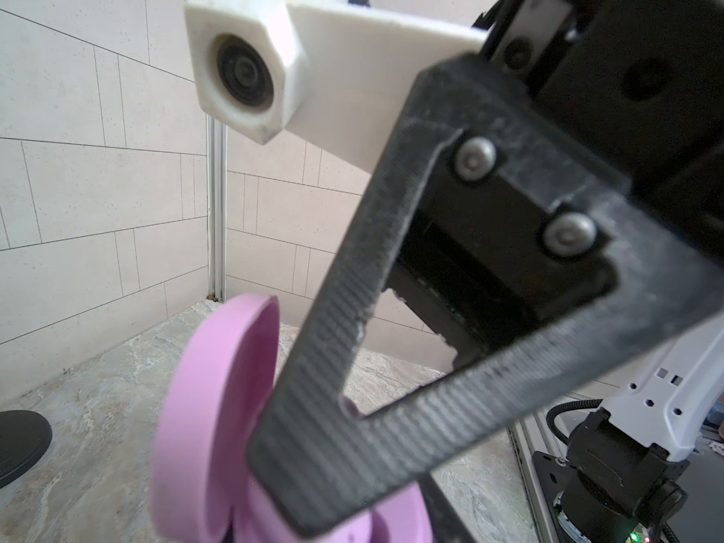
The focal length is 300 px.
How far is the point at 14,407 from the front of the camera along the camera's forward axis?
14.44 inches

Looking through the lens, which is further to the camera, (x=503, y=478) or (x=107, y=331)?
(x=107, y=331)

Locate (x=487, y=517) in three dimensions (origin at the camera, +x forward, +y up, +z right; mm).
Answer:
(384, -290, 155)

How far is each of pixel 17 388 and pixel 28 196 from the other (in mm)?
270

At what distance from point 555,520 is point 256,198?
0.75 m

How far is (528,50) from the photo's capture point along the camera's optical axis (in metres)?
0.07

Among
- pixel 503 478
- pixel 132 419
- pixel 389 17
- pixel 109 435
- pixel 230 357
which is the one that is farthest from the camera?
pixel 503 478

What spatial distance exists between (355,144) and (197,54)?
5.5 centimetres

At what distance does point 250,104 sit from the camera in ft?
0.32

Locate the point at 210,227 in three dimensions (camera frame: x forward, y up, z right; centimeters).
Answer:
(74.1, 10.3, -39.0)

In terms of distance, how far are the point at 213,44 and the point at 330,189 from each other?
60.4 cm

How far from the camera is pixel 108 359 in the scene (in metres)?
0.49

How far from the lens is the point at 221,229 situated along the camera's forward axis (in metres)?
0.75

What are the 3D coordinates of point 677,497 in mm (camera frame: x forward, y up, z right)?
(320, -207, 306)

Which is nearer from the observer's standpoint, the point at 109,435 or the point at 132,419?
the point at 109,435

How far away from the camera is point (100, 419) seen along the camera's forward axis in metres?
0.38

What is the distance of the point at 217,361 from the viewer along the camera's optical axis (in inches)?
2.01

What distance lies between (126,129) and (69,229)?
7.29 inches

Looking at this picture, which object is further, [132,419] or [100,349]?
[100,349]

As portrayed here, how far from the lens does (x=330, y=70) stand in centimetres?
9.6

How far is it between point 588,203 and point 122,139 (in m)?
0.66

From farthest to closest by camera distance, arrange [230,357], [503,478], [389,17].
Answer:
[503,478]
[389,17]
[230,357]

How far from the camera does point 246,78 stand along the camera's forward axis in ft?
0.31
